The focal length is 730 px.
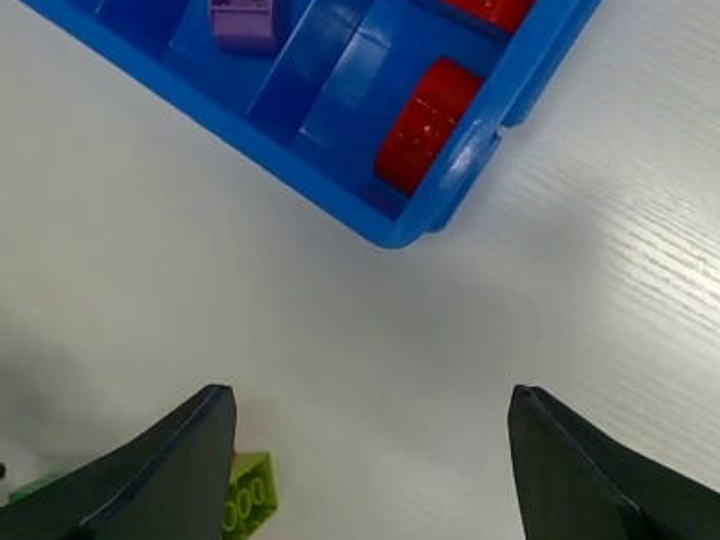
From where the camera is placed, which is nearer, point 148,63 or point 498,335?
point 148,63

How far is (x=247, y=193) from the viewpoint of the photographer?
1.211 feet

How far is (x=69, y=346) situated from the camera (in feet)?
1.326

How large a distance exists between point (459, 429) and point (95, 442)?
0.204 m

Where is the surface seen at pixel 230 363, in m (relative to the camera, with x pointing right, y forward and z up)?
(-0.067, 0.378, -0.049)

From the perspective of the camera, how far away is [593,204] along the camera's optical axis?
0.323 meters

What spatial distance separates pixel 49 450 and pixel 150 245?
13.6 cm

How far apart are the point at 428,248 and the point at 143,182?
15.5 cm

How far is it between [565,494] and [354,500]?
27.6cm

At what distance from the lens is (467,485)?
34.8 centimetres

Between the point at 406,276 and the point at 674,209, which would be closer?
the point at 674,209

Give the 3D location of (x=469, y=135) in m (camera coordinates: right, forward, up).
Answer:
(0.038, 0.254, 0.047)

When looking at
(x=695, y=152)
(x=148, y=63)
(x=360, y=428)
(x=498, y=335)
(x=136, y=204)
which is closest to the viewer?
(x=148, y=63)

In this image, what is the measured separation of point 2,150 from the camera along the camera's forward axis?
0.407 metres

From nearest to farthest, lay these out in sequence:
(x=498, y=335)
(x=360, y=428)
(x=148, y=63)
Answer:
1. (x=148, y=63)
2. (x=498, y=335)
3. (x=360, y=428)

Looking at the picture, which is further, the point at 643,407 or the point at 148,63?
the point at 643,407

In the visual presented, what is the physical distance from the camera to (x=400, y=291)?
351 mm

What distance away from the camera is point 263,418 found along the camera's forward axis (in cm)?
37.5

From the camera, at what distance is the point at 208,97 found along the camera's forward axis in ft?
0.926

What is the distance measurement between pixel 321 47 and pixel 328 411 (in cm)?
17.4

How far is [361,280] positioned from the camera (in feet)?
1.166

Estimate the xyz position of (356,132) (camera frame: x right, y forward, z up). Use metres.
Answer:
(-0.002, 0.347, 0.065)

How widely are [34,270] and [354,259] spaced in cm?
18.4
